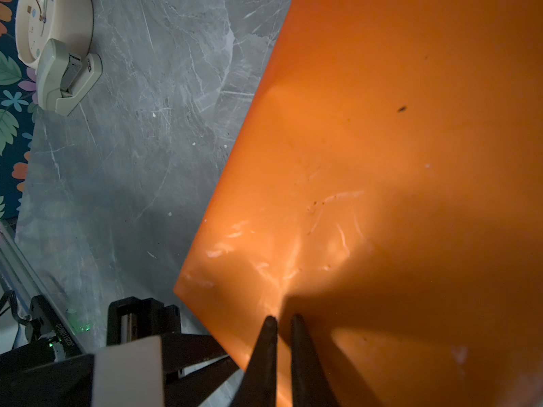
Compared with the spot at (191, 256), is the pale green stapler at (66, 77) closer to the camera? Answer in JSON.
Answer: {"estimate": false}
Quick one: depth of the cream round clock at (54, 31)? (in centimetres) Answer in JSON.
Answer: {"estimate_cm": 28.8}
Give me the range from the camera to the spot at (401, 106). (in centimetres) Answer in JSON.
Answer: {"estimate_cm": 7.1}
